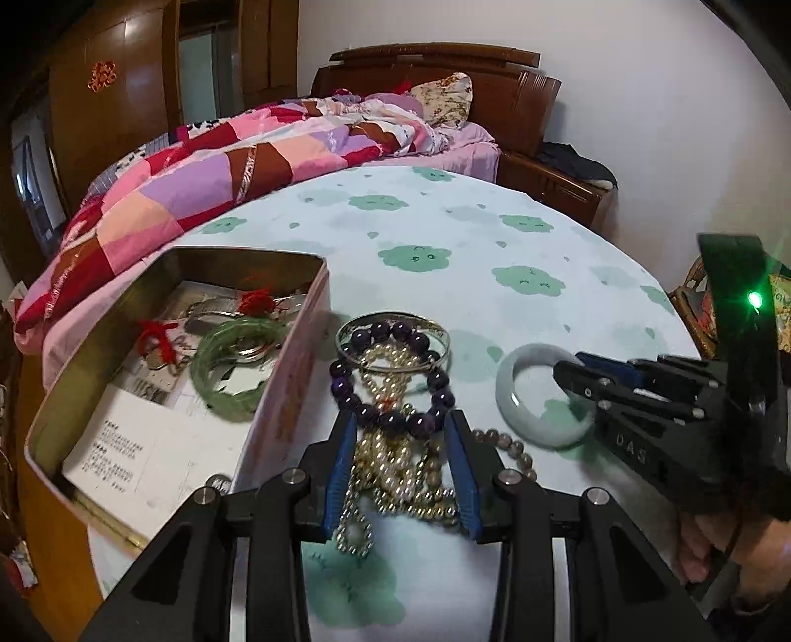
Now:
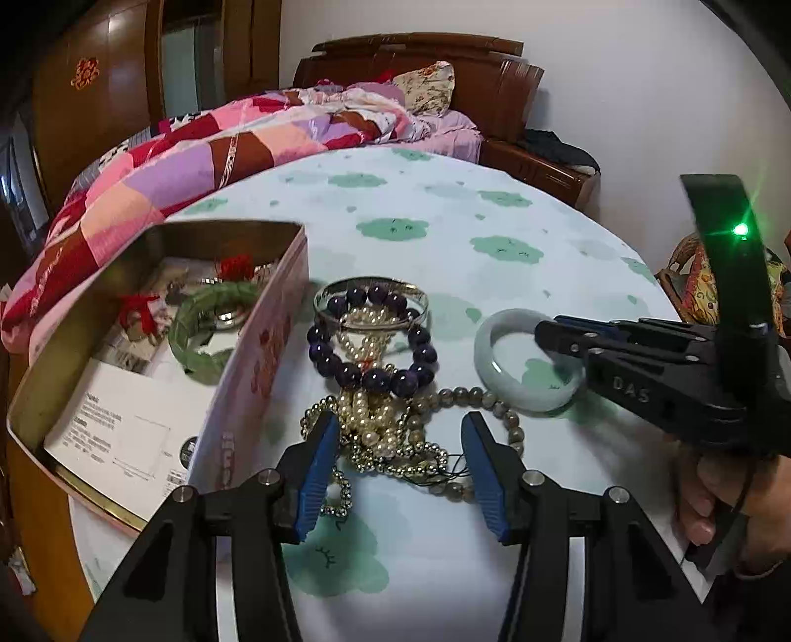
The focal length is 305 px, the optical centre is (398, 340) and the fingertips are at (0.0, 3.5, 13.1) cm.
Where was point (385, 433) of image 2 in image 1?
[404, 474]
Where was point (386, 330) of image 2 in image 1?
[407, 372]
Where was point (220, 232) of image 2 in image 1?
[240, 256]
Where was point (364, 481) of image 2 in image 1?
[385, 522]
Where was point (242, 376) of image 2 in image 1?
[268, 425]
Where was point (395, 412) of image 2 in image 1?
[413, 454]
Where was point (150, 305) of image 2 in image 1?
[168, 333]
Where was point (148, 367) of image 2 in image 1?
[168, 398]
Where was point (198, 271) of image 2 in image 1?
[218, 300]
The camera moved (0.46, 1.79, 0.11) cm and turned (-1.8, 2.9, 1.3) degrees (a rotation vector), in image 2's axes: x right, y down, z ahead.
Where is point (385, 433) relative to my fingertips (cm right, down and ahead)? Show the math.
Same point in image 1: (404, 474)
Lens distortion: too large to triangulate
Depth ≈ 13.2 cm
Right of the camera ≈ -0.6 cm
Down from the camera ≈ 4.2 cm
Offset = (right, down, depth) − fingertips = (-0.6, 4.2, 13.2) − (0.0, 3.5, 13.1) = (-0.6, 0.7, 0.1) cm
Is that point where the fingertips would close? yes
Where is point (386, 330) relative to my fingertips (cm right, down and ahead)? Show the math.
Same point in image 1: (407, 372)
Lens distortion: small
Corrected for the turn = (407, 372) rotated by (1.8, -2.9, -1.3) degrees = (392, 362)
Shift in y = 362 − 330 = 32 px
Pixels from centre = 362 − 340 = 22 px
Depth = (focal length × move down − pixels from centre × move ahead) / shift = (305 × 1.79 − 22 × 0.11) / 32 = (545.95 − 2.42) / 32 = 543.53 / 32 = 17.0 cm
Right of the camera = (x − centre x) × depth / focal length = (386 − 398) × 17.0 / 305 = -0.7 cm
Down from the camera = (y − centre y) × depth / focal length = (330 − 340) × 17.0 / 305 = -0.6 cm
Offset = (right, down, depth) − fingertips = (-0.7, -0.6, 17.0) − (0.0, 3.5, 13.1) = (-0.7, -4.1, 3.9) cm
Is that point where the fingertips would close? no
